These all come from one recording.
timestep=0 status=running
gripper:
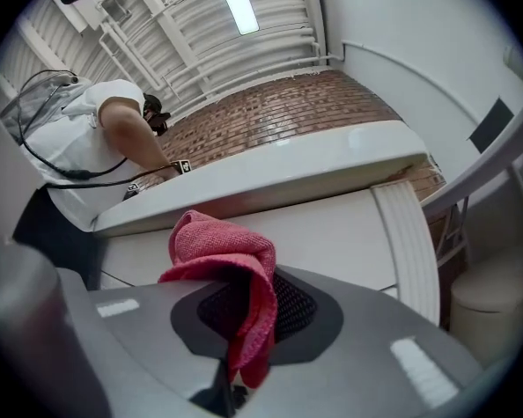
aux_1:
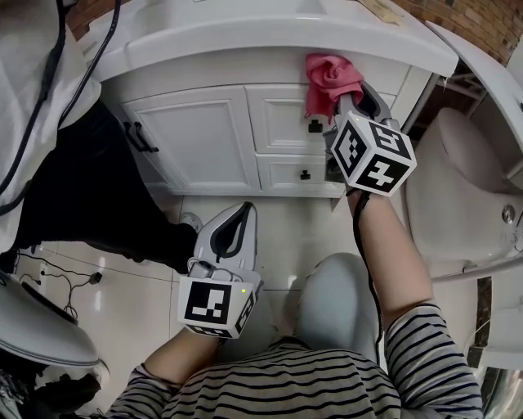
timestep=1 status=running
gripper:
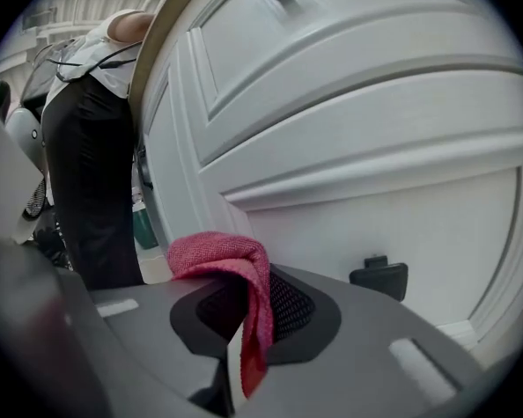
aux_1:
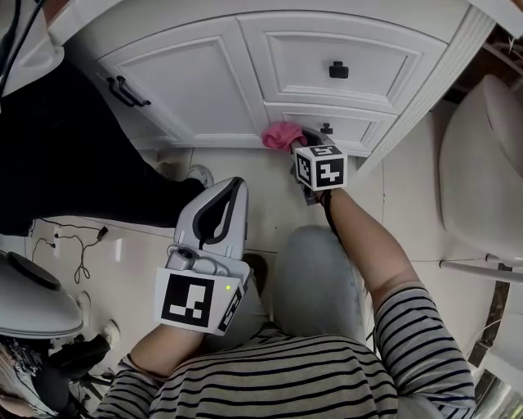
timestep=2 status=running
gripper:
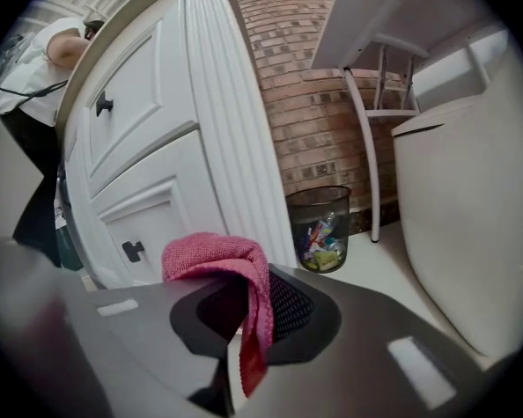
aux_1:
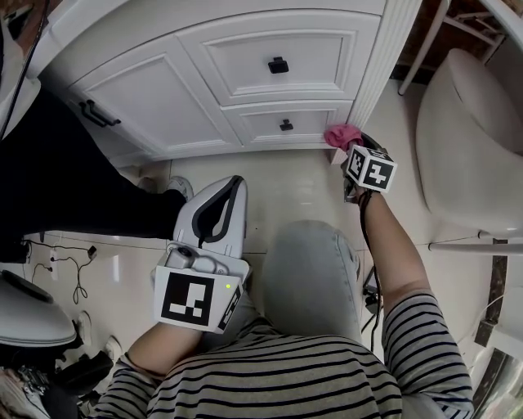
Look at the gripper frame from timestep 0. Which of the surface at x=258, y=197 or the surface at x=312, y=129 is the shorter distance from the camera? The surface at x=258, y=197 is closer.
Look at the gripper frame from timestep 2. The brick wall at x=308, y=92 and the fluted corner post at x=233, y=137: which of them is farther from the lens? the brick wall
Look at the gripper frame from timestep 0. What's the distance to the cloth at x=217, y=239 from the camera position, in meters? It's roughly 0.084m from the lens.
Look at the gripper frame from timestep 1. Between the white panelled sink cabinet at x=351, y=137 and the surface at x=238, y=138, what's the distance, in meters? They're about 0.075m apart.
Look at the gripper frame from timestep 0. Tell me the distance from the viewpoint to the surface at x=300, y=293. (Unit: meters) It's about 0.067m away.
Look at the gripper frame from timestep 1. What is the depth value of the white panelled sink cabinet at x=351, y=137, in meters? Close to 0.050m.
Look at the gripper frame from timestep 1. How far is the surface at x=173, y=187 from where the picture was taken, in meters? 0.209m from the camera.
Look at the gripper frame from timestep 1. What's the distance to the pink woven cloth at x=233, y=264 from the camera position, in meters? About 0.079m from the camera.
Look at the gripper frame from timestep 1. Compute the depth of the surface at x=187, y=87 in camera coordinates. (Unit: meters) The depth is 0.102m.
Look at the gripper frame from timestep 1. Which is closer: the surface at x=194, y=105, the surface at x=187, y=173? The nearer one is the surface at x=194, y=105.
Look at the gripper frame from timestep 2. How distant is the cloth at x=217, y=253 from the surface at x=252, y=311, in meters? I get 0.057m.
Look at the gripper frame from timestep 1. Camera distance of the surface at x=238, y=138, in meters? The camera is 0.091m from the surface at x=238, y=138.
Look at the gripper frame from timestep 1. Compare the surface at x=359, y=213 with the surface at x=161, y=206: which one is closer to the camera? It looks like the surface at x=359, y=213 is nearer.
